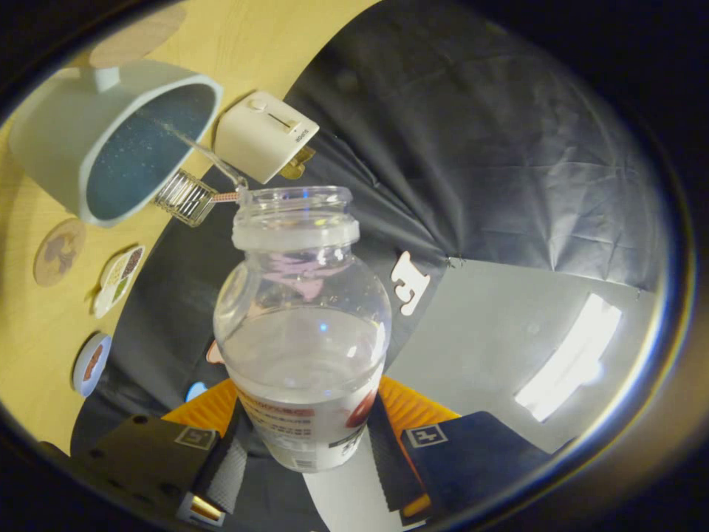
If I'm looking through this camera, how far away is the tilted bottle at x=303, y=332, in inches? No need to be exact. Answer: About 3in from the camera.
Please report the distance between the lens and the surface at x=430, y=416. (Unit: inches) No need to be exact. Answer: That's 3in.
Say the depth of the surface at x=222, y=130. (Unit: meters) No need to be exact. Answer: Estimated at 0.31m.
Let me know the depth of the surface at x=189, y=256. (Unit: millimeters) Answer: Maybe 651mm.
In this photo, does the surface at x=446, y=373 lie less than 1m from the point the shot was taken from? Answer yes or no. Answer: No
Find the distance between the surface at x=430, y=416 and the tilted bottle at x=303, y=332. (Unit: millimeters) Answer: The distance is about 73mm.
